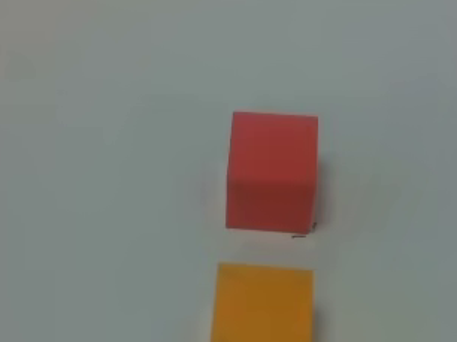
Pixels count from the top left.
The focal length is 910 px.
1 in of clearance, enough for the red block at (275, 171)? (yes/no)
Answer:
no
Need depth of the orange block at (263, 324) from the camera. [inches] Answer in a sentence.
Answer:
I'd say 14 in.
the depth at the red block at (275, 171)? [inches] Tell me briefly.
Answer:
Approximately 16 in.
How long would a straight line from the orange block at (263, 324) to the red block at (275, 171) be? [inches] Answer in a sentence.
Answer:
My estimate is 3 in.
